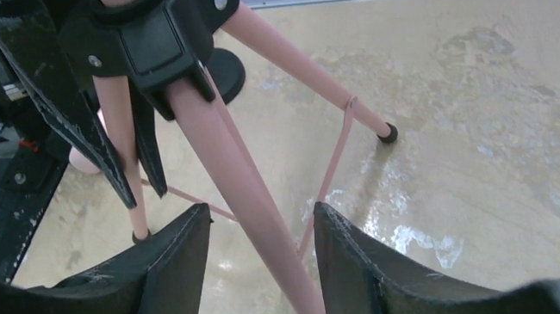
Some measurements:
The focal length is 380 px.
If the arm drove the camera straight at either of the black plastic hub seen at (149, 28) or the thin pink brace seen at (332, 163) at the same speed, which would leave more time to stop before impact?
The thin pink brace
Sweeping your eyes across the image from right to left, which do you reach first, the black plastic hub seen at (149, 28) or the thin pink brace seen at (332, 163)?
The thin pink brace
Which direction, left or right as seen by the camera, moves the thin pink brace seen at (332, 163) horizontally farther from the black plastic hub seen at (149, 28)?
Right
